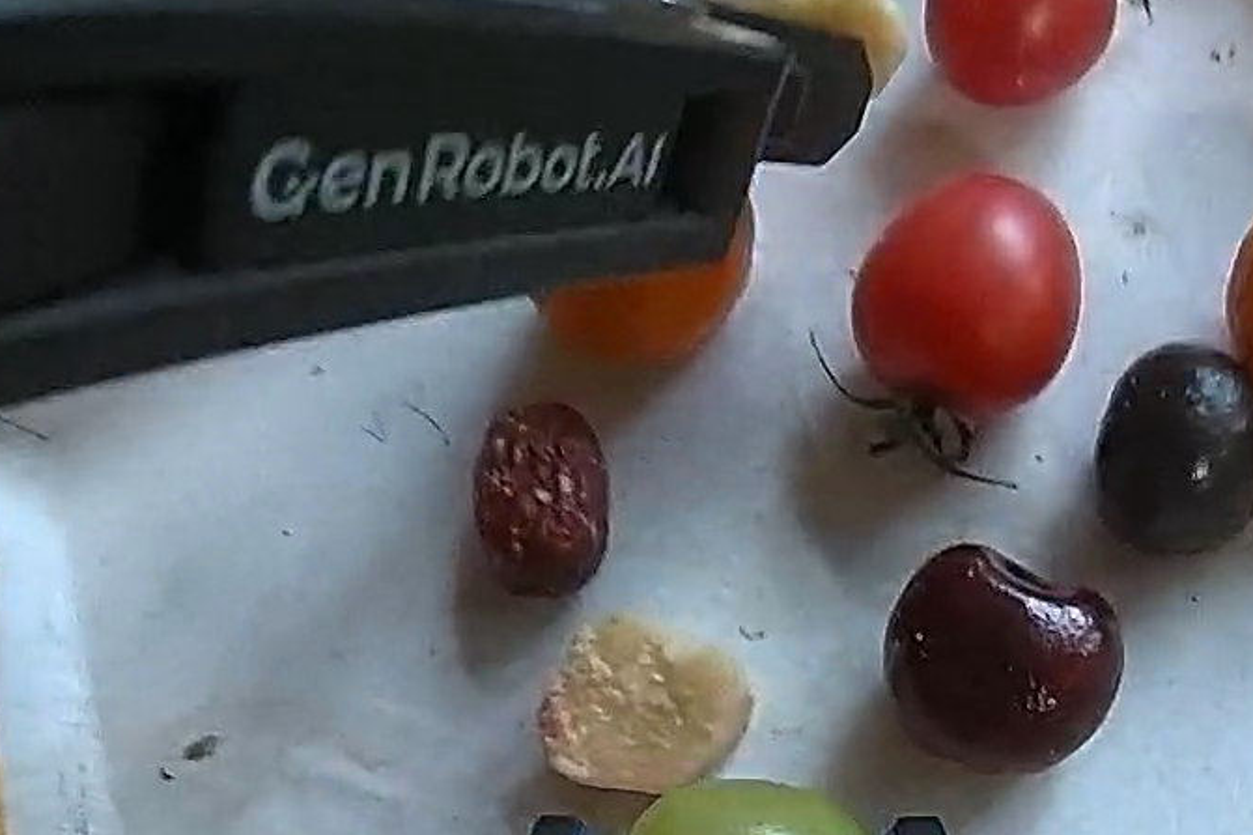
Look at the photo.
A hand sweeping in sideways from the left side of the frame would come level with which one first, the red date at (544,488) or the dark cherry at (1001,665)?
Answer:
The red date.
If the stray pale chunk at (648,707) tows the dark cherry at (1001,665) behind it, which way is the pair heading in the image, left or right?
Answer:
Left.
Which is safer from a crop that removes the top part of the photo, the red date or the dark cherry at (1001,665)?
Answer:
The dark cherry.
Turn the image upside down: which of the dark cherry at (1001,665) or the red date would now appear lower?
Answer:
The red date.
